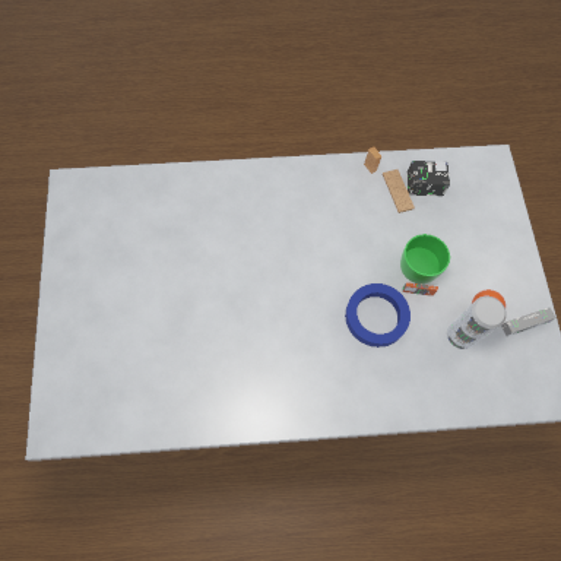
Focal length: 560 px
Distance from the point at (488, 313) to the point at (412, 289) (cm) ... 16.3 cm
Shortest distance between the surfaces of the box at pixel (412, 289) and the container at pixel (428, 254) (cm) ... 0.9 cm
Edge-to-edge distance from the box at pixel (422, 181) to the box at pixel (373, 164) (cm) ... 5.9 cm
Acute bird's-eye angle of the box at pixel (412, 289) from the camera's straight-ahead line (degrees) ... 88°
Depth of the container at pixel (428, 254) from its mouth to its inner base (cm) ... 4.4 cm
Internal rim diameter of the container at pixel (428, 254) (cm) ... 7.6 cm
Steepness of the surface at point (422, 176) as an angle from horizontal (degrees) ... 2°
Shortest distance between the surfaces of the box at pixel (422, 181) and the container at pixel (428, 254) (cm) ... 10.9 cm
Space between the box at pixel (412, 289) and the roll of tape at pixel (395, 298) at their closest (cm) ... 1.4 cm
